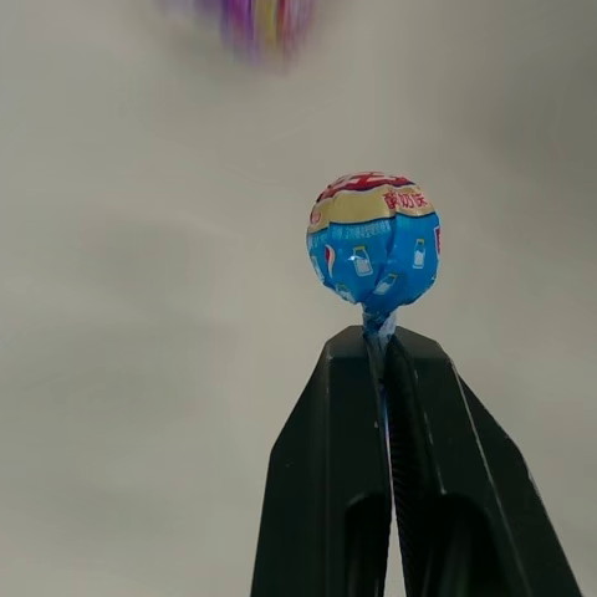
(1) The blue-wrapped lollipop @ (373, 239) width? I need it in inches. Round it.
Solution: Around 1 inch across.
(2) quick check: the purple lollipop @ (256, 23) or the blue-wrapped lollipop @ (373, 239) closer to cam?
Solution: The nearer one is the blue-wrapped lollipop.
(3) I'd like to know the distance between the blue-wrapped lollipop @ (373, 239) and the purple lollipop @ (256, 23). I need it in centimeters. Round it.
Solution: Just about 12 centimeters.
